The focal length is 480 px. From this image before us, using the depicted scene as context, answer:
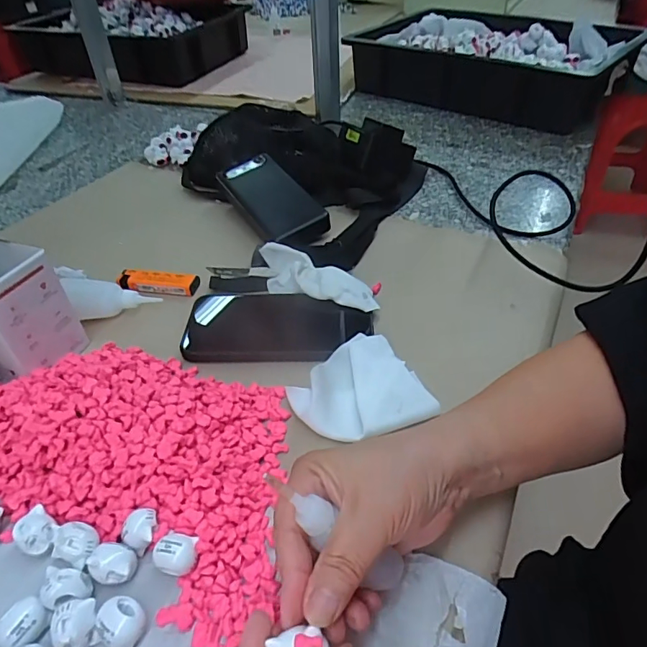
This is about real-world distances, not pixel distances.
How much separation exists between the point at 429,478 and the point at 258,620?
10.2 cm

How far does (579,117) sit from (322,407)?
2.354ft

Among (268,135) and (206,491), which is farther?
(268,135)

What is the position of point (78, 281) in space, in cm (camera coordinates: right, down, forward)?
(-23.9, -4.1, 46.8)

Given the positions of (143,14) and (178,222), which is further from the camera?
(143,14)

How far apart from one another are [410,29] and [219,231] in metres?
0.68

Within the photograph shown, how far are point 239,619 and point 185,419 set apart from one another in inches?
4.99

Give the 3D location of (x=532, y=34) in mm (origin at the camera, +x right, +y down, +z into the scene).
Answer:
(388, -536, 893)

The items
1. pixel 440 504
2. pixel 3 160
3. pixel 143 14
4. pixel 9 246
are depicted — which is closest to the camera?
pixel 440 504

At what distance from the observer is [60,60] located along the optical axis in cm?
117.6

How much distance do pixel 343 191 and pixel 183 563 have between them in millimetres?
441

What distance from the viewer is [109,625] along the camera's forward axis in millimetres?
244

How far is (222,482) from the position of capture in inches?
11.87

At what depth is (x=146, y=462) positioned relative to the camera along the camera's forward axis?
0.30 meters

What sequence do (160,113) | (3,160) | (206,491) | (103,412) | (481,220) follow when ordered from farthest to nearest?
(160,113) → (3,160) → (481,220) → (103,412) → (206,491)

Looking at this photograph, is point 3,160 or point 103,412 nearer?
point 103,412

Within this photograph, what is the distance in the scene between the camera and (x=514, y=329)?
436 mm

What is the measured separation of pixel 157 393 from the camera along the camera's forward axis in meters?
0.34

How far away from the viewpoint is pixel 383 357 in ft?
1.28

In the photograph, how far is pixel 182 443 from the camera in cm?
31.6

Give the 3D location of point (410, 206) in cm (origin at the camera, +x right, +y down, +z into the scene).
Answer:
(10.7, -14.3, 59.0)

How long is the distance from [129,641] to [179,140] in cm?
68.0

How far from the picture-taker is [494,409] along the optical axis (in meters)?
0.29
